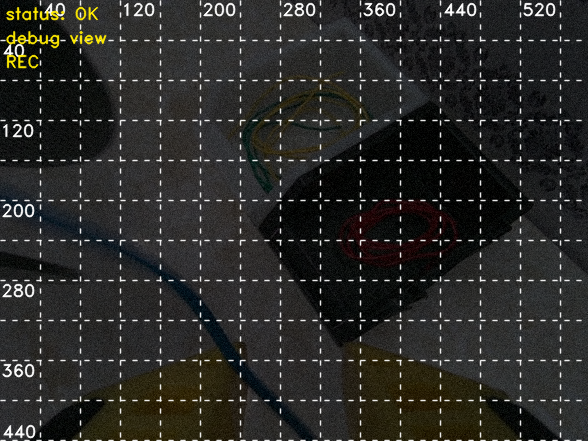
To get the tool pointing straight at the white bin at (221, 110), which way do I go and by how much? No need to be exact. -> Go 7cm left and 2cm up.
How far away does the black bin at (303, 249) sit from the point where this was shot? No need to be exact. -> The depth is 29cm.
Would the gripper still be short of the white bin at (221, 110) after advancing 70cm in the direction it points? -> No.
